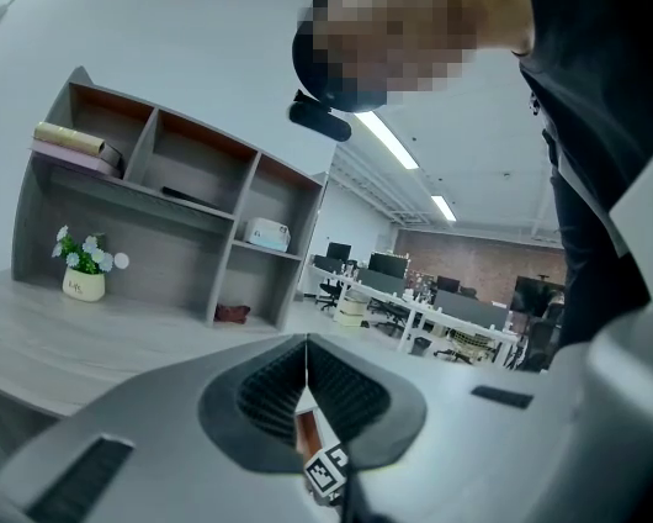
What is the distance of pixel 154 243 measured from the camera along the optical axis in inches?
15.94

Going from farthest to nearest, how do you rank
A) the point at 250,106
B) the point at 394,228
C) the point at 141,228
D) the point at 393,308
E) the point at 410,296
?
1. the point at 394,228
2. the point at 393,308
3. the point at 410,296
4. the point at 250,106
5. the point at 141,228

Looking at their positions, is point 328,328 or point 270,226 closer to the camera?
point 270,226

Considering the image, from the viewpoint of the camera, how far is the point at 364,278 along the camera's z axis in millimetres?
2753

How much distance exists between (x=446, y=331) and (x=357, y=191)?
137.45 inches

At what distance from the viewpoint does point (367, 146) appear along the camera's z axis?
2497 mm

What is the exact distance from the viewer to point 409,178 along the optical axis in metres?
3.08

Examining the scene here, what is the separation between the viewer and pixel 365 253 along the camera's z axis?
15.225 feet

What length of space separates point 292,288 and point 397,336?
3.02m

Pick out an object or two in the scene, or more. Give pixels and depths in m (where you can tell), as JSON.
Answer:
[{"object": "flower pot", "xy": [85, 285]}, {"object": "white box", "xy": [267, 233], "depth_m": 0.549}]

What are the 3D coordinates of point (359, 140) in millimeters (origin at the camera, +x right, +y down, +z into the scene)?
(516, -1763, 2396)

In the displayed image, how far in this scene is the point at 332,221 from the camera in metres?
3.89

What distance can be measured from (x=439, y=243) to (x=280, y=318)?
5.05m

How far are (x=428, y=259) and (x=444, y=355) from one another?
280.5 centimetres

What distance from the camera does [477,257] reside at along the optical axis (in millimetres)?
3896

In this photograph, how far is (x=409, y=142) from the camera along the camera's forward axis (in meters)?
2.16

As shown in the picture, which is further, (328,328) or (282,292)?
(328,328)

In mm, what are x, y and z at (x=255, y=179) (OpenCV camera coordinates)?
(-237, -278, 561)
